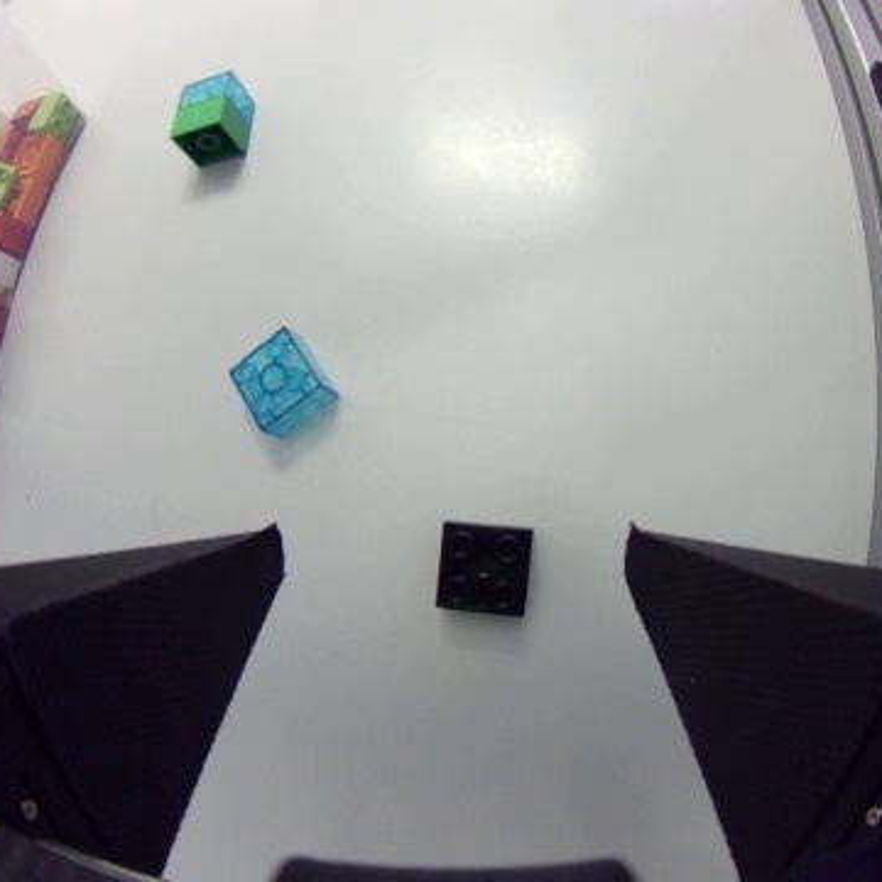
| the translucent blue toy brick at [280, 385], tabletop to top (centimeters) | 2 |
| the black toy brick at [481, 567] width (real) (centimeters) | 3 |
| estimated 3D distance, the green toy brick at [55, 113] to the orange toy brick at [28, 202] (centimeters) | 6 |
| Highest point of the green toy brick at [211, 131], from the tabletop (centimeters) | 3 |
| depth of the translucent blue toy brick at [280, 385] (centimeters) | 21 |
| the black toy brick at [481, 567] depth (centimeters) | 19 |
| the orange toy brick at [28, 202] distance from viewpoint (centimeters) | 27 |
